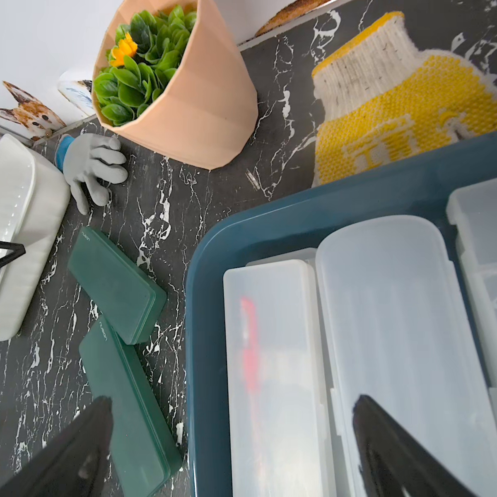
Q1. Without moving the yellow dotted glove, would the gripper need to be moved left to get in line with it? Return JSON.
A1. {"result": false}

Q2. Using the blue tub at (408,187) as the anchor, which vertical direction in the image is the yellow dotted glove? Answer up or down. Return JSON.
A2. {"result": "up"}

Q3. What lateral direction should the gripper take to retreat from the dark green case at (130,299)? Return JSON.
A3. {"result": "right"}

Q4. Does moving the dark green case at (130,299) to where the blue tub at (408,187) is mean moving it farther from the camera or closer to the camera? Return JSON.
A4. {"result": "closer"}

Q5. In terms of the image's left and right, which way does the dark green case at (130,299) go to reach the blue tub at (408,187)? Return JSON.
A5. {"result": "right"}

Q6. Would carrying the yellow dotted glove to the dark green case at (130,299) move it farther from the camera or closer to the camera? Return JSON.
A6. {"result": "farther"}

Q7. Down or up: in the picture, where is the blue tub at (408,187) compared with the dark green case at (130,299)? Return JSON.
A7. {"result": "up"}

